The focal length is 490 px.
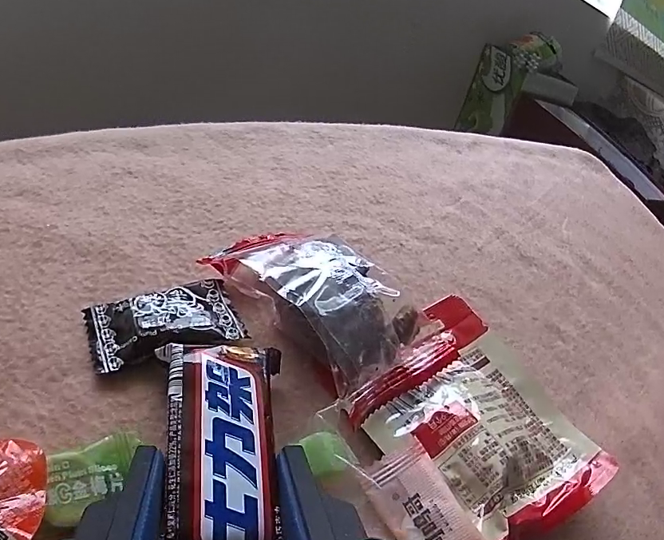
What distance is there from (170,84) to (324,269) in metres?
0.60

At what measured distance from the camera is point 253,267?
16.1cm

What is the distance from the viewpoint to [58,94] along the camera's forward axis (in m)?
0.57

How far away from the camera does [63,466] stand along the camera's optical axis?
0.10 meters

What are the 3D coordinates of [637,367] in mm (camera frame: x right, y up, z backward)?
(167, -44, -222)

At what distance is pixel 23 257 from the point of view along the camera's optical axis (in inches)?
6.24

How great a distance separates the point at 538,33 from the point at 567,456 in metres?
0.93

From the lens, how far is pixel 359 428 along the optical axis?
0.447 ft

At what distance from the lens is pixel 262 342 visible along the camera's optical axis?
0.16m

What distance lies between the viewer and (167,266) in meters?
0.18

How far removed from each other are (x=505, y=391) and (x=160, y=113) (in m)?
0.65

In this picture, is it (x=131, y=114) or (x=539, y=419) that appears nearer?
(x=539, y=419)

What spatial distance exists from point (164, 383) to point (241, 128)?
0.576 feet

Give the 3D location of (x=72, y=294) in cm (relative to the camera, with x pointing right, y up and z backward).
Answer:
(-9.0, -0.7, -15.3)

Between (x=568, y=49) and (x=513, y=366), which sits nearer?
(x=513, y=366)

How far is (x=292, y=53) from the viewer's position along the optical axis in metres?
0.71

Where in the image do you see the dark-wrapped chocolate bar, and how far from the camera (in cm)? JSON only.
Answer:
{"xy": [226, 466], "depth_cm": 10.6}

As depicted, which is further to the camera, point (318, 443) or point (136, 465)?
point (318, 443)
